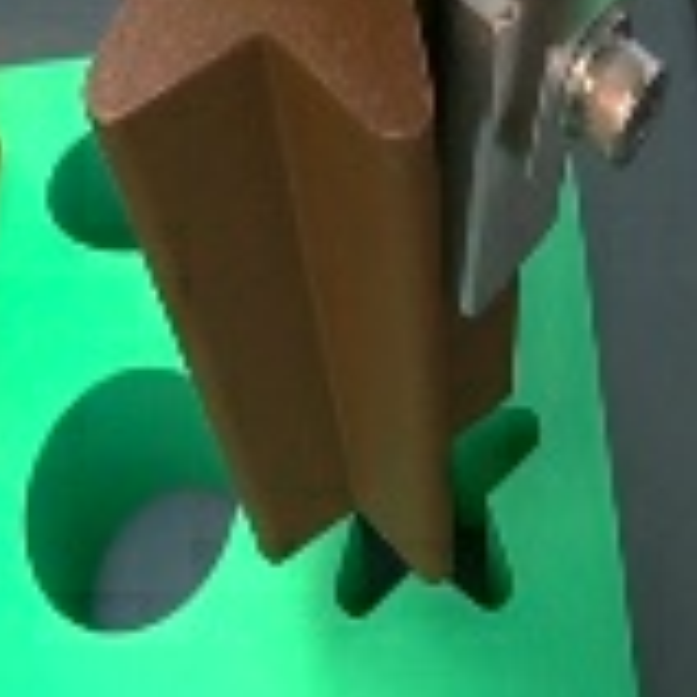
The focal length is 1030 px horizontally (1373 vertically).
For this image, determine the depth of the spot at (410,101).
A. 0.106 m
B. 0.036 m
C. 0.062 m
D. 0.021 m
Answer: A.
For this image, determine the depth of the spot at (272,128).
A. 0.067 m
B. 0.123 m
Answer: B.
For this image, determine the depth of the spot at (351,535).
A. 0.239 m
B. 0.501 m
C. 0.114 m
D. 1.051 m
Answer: A.
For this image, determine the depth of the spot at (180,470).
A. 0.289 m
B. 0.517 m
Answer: A.
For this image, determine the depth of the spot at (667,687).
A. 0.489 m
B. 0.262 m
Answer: B.
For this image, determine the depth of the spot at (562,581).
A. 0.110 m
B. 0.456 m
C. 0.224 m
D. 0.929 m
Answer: C.
